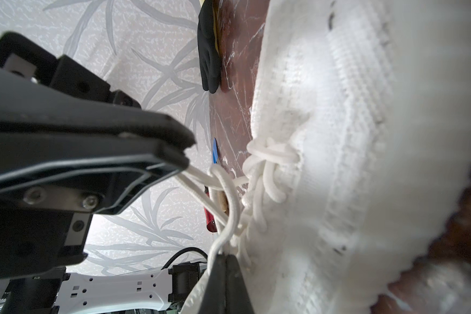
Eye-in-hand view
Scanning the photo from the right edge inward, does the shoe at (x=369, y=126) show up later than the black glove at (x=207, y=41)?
No.

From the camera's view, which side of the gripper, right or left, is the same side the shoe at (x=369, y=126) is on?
Right.

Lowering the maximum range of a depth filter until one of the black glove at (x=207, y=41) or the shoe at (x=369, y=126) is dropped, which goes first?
The black glove.

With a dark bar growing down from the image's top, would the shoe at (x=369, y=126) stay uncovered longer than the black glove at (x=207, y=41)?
Yes.

